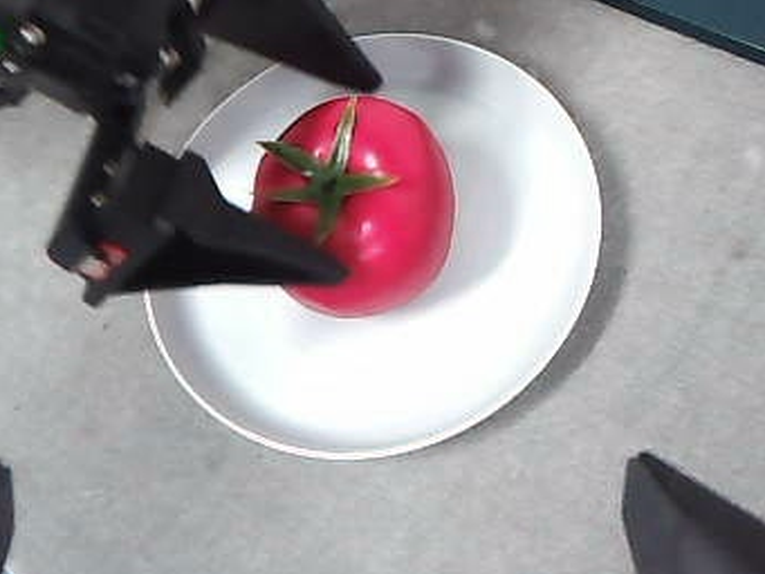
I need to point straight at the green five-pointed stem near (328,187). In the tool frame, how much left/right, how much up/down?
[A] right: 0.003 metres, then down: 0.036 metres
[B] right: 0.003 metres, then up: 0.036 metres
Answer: [A]
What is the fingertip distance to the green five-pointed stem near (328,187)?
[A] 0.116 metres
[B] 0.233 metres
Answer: [B]
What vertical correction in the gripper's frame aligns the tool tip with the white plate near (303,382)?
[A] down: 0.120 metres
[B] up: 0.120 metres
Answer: [A]
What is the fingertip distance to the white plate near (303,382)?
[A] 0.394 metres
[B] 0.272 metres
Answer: [B]
